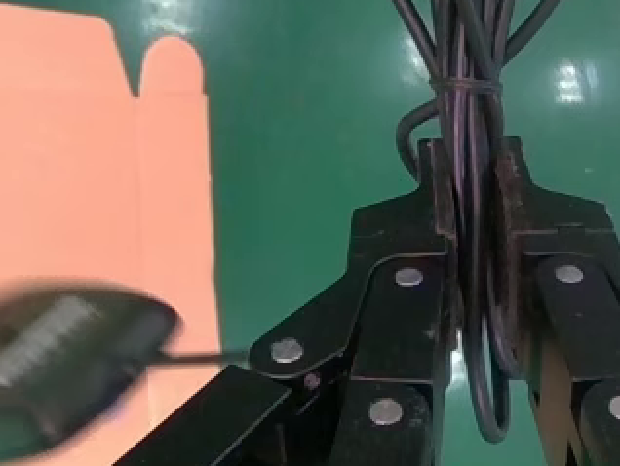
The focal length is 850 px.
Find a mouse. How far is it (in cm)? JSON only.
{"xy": [34, 367], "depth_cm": 45.5}
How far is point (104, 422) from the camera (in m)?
0.48
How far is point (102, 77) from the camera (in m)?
0.51
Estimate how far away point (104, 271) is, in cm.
49.4
